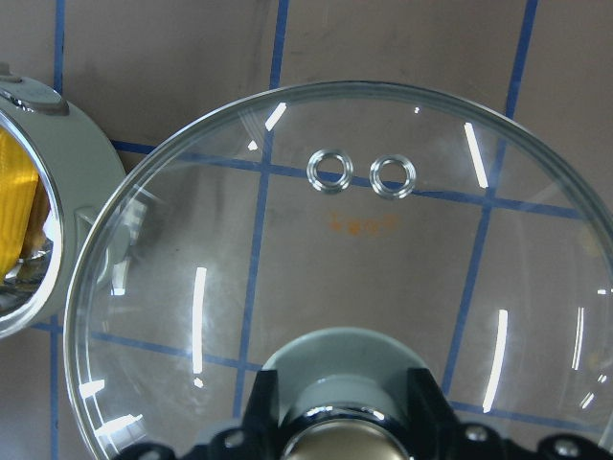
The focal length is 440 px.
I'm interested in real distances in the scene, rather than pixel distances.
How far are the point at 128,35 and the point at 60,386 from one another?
0.444 m

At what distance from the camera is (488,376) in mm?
445

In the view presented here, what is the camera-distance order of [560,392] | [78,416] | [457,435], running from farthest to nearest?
[560,392], [78,416], [457,435]

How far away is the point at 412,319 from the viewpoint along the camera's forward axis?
471mm

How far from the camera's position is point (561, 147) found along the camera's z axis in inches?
17.33

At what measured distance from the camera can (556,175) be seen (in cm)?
19.3

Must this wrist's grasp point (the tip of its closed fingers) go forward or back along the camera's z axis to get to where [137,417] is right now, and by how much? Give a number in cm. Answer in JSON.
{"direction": "forward", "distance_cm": 6.4}

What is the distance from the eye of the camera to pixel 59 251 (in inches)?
15.14

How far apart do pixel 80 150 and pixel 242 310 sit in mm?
226

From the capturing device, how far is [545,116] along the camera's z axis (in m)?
0.435

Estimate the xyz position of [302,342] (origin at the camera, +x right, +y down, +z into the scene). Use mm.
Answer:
(-4, 43, 166)

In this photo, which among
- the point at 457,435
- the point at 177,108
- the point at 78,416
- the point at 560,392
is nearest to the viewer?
the point at 457,435

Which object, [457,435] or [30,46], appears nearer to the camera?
[457,435]

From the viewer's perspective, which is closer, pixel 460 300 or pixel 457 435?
pixel 457 435

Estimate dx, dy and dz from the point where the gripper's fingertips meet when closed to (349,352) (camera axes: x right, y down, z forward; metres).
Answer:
(0.003, -0.014, 0.002)

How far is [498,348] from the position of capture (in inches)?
17.63

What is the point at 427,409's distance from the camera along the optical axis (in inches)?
5.08

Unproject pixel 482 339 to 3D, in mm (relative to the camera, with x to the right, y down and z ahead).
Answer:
(173, 115, 452)

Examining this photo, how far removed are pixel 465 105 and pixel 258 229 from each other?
0.955ft

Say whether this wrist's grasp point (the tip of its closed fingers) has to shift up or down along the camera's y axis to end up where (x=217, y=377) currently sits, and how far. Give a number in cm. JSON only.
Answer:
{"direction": "down", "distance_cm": 9.0}

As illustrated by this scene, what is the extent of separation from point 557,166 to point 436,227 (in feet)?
0.873

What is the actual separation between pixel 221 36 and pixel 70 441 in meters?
0.551

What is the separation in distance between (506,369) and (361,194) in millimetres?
218

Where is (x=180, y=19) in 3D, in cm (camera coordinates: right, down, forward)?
(-13.7, -21.6, 46.0)

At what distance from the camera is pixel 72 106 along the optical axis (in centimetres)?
45.7

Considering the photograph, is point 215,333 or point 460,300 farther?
point 460,300

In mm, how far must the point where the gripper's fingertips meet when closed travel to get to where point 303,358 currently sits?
19
